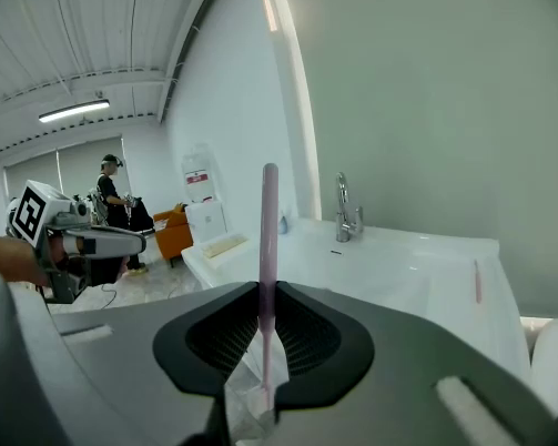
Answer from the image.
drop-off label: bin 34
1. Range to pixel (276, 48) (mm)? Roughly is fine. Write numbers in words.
Five hundred forty-eight millimetres
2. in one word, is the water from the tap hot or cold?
unknown
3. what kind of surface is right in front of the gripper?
a white sink counter
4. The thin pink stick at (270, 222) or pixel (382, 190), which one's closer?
The thin pink stick at (270, 222)
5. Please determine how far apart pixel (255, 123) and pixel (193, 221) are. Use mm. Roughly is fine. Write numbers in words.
One thousand fifty-nine millimetres
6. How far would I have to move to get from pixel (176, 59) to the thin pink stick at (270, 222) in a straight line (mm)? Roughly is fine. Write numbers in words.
Two thousand six hundred twenty-one millimetres
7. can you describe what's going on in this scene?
a dark gripper is holding a thin pink stick upright in front of a white basin with a chrome tap. in the background there's a person in dark clothes and a cap, near an orange seat. the room has white walls and a bright ceiling light.
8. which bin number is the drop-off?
bin 34
